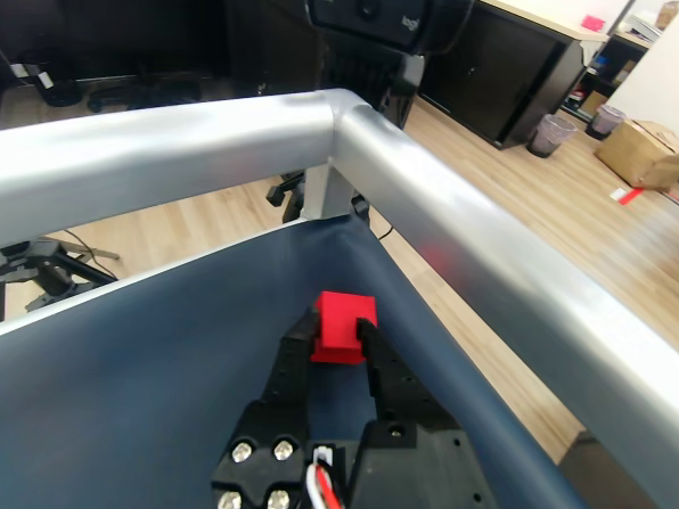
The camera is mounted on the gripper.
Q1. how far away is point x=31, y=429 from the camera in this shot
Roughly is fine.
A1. About 4 in

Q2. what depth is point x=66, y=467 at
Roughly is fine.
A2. About 4 in

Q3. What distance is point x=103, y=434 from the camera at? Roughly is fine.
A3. About 5 in

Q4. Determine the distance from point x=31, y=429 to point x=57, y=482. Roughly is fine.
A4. About 1 in

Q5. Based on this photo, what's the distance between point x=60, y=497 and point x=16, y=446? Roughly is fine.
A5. About 1 in

